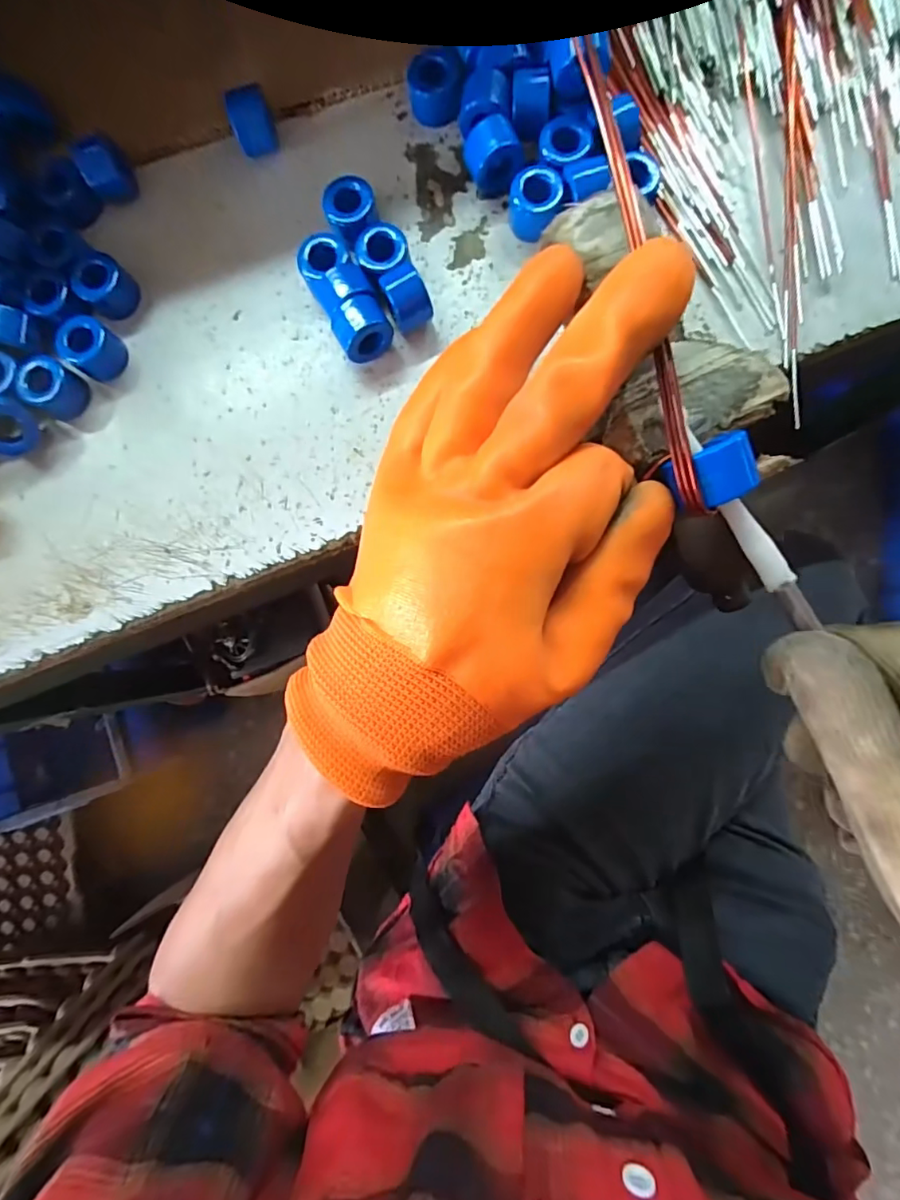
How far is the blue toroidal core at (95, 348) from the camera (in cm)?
28.6
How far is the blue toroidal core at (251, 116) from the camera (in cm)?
28.6
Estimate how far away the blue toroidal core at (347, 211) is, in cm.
28.4
